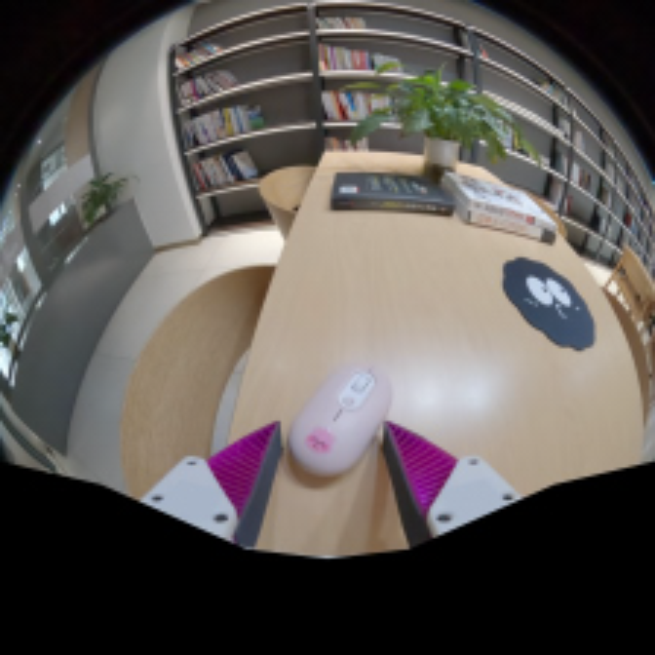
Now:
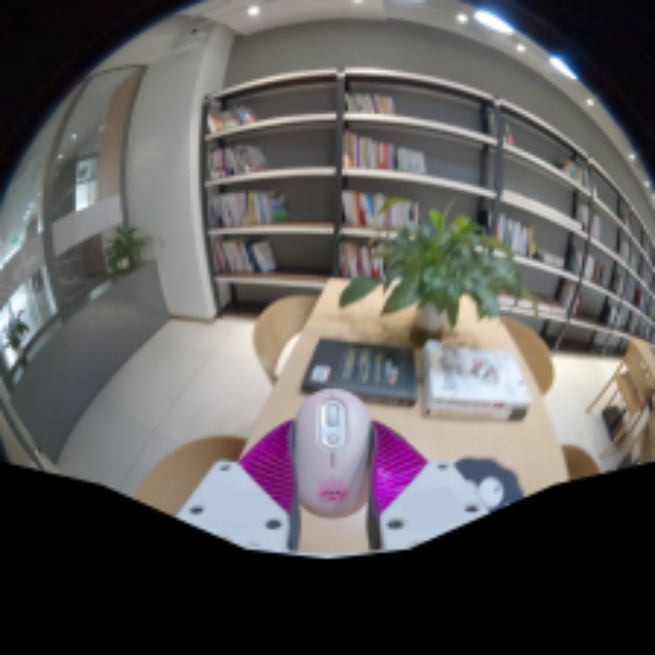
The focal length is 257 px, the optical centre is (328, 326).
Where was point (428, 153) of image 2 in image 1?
[403, 59]
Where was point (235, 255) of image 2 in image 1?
[215, 170]
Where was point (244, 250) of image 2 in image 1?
[223, 162]
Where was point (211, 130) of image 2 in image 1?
[179, 67]
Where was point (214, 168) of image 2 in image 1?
[185, 96]
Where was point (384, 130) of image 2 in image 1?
[357, 41]
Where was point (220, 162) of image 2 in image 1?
[191, 90]
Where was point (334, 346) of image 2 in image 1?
[354, 175]
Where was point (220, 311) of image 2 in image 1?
[206, 230]
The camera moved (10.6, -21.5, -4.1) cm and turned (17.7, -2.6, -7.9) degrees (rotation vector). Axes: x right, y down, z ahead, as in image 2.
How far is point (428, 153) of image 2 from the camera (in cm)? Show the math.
Match in image 1: (403, 59)
Lens distortion: too large to triangulate
Depth by eye ≈ 148.2 cm
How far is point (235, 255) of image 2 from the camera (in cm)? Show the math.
Match in image 1: (215, 170)
Lens distortion: too large to triangulate
Depth by eye ≈ 208.3 cm
